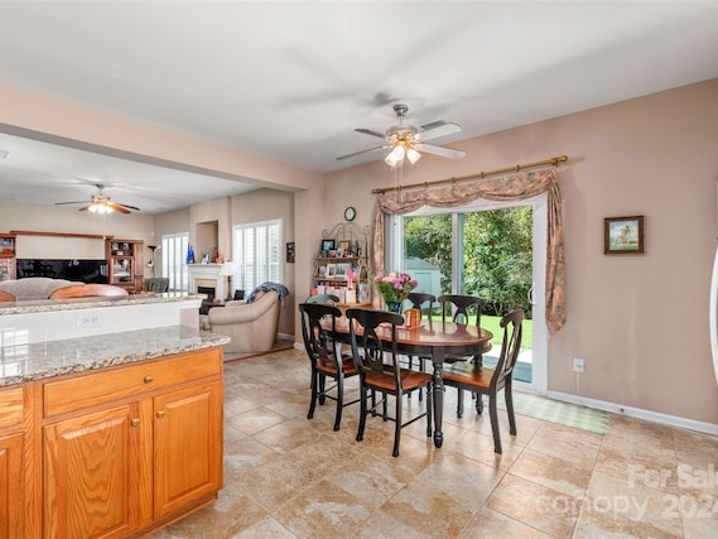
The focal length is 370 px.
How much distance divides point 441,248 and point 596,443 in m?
2.49

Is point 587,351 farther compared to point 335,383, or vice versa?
point 335,383

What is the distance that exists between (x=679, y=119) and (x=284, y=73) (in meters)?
3.18

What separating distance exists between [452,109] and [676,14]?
1.59m

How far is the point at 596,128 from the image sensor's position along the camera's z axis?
337 cm

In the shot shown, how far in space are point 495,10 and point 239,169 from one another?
338cm

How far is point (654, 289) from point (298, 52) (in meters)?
3.40

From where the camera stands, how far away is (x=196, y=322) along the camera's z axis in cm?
259

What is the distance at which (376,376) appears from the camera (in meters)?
2.82

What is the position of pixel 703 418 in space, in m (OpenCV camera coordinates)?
(2.72, 1.18, 2.92)

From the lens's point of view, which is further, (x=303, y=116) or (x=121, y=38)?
(x=303, y=116)

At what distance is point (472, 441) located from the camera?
9.04 ft

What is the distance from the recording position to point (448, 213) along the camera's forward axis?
4436mm

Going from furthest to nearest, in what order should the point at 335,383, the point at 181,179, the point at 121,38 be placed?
the point at 181,179, the point at 335,383, the point at 121,38

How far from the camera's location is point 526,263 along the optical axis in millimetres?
3880

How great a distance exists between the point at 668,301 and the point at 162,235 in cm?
1069

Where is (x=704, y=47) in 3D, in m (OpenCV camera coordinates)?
(2.30, -1.48, 2.46)

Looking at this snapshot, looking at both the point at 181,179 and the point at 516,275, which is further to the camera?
the point at 181,179

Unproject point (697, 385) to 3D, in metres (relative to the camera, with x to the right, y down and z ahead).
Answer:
(2.69, 0.92, 2.94)

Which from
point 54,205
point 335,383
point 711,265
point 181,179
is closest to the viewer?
point 711,265

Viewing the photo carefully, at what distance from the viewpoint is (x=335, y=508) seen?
201 centimetres

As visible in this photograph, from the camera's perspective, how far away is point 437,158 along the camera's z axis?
4.41 metres

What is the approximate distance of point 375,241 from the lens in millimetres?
4839
